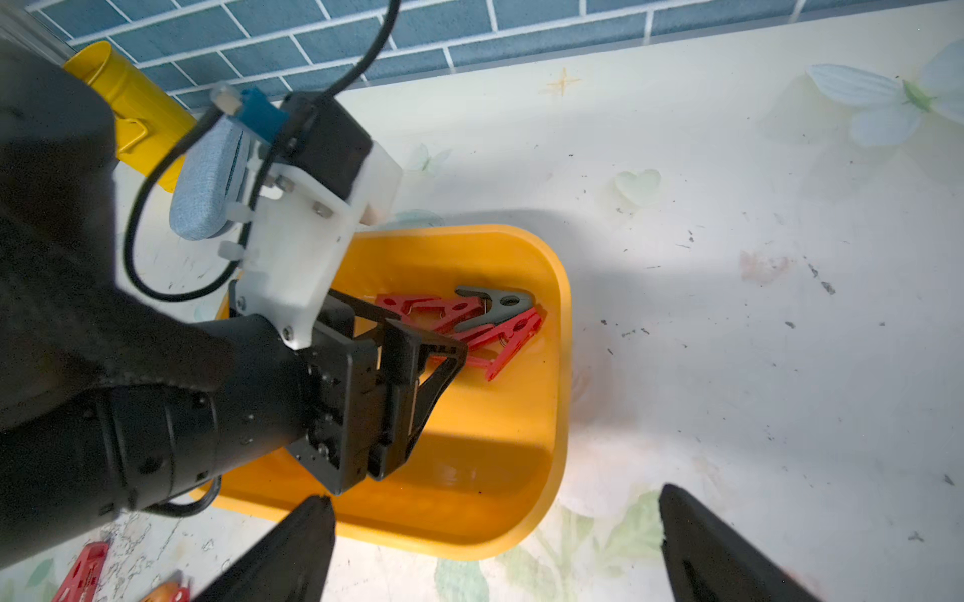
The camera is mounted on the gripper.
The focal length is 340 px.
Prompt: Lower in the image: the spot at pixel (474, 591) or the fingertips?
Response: the spot at pixel (474, 591)

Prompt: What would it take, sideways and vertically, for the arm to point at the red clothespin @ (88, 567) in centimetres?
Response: left by 31.6 cm, down by 19.9 cm

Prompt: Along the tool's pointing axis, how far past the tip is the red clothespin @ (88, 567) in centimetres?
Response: 8.9 cm

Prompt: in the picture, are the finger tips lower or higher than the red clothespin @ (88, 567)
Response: higher

